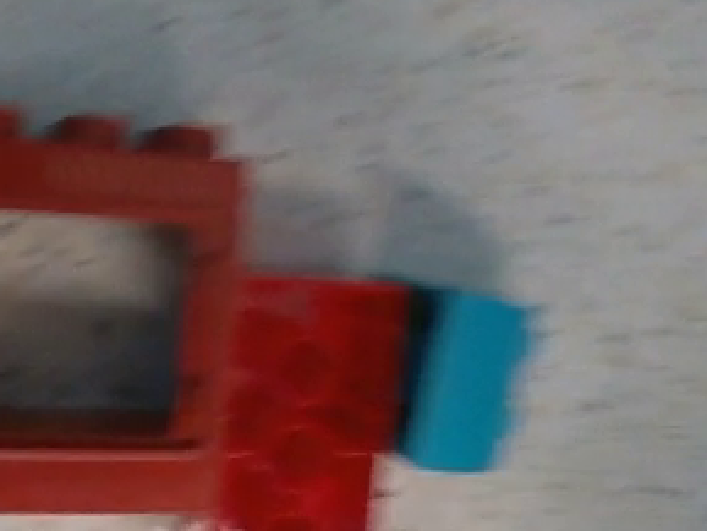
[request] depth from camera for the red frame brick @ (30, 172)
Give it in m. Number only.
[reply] 0.136
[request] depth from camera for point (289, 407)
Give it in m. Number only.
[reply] 0.166
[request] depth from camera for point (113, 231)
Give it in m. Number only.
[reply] 0.171
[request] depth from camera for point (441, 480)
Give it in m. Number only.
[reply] 0.205
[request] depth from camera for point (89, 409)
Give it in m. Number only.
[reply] 0.171
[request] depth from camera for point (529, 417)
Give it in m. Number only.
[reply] 0.213
